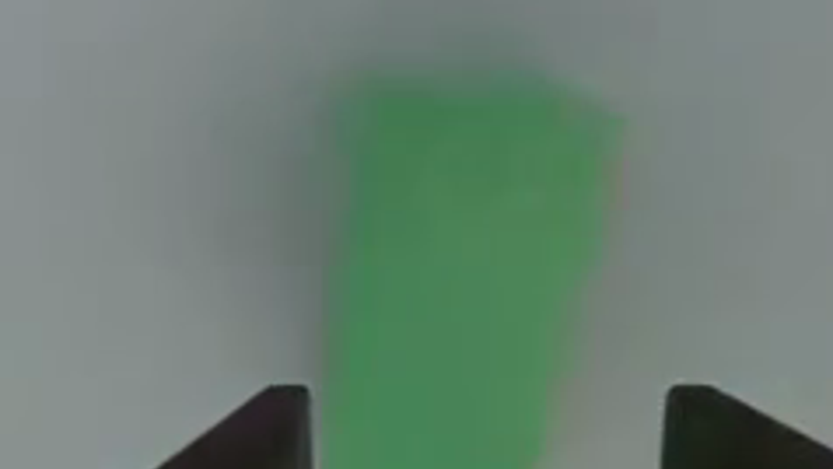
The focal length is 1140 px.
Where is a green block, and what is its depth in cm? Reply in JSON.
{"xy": [474, 152], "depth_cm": 15.1}
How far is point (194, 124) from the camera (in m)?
0.150
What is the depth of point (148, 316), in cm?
15.6
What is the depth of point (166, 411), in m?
0.160
